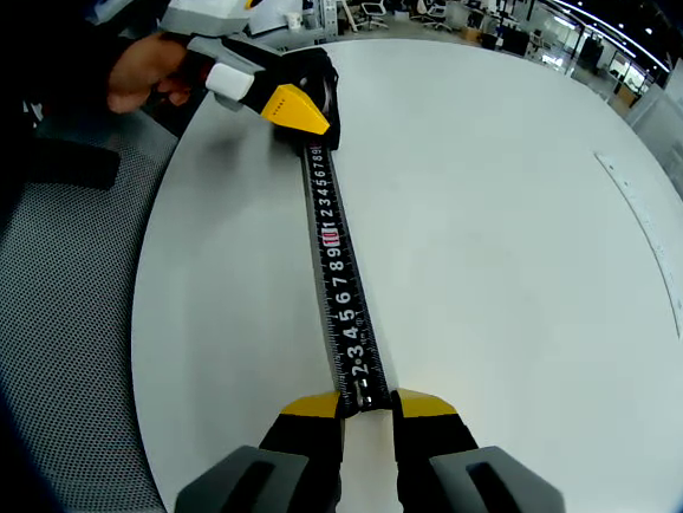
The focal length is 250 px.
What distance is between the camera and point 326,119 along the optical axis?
0.18 meters

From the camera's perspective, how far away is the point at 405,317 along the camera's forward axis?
13.8 centimetres

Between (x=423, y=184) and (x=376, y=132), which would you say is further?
(x=376, y=132)

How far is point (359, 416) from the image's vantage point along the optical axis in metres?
0.11

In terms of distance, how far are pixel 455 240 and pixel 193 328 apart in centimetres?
19.1

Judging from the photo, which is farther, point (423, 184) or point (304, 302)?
point (423, 184)

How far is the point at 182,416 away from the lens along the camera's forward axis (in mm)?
119

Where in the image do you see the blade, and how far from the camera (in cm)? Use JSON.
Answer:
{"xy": [338, 268], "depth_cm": 14.1}

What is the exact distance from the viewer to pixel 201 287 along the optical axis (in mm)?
161

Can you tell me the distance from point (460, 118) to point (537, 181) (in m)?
0.11

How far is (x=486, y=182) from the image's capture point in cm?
18.0

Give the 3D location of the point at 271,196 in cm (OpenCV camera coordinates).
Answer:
(-5.6, -4.8, 19.1)

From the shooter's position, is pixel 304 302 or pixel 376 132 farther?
pixel 376 132

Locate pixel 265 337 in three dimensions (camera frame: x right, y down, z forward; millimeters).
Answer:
(-47, 48, 141)

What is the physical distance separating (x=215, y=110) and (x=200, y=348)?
13.06 inches

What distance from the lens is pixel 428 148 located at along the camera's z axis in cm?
20.2

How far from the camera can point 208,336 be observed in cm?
14.4

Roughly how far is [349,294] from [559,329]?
14.9 cm
